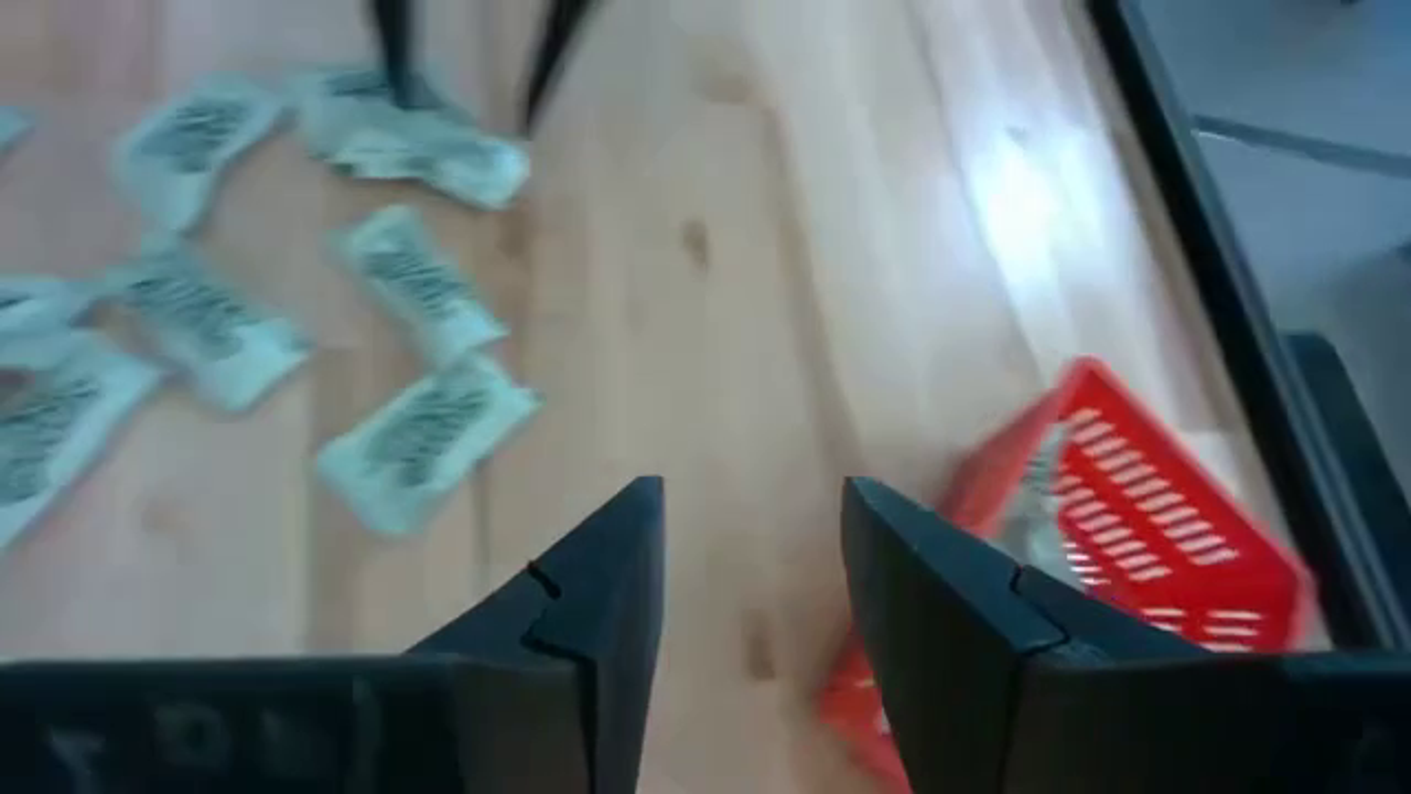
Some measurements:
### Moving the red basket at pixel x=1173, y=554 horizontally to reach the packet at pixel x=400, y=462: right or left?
left

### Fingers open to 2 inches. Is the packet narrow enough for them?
Yes.

